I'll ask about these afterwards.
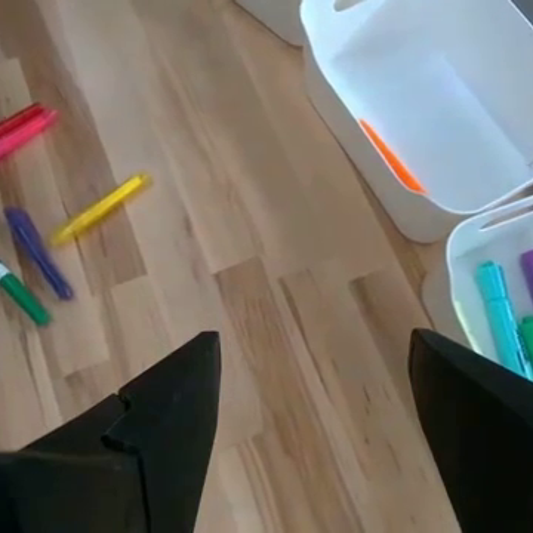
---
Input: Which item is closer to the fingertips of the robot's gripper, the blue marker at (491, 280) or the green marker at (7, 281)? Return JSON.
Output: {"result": "blue marker"}
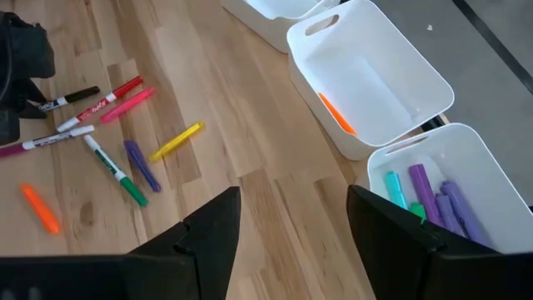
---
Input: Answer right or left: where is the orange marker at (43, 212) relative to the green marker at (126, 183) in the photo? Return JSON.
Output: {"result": "left"}
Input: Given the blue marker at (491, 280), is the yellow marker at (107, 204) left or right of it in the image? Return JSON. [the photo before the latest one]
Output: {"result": "left"}
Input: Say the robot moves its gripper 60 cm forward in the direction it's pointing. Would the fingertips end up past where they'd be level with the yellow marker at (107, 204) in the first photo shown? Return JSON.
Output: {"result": true}
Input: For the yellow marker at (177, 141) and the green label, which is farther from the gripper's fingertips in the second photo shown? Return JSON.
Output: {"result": "green label"}
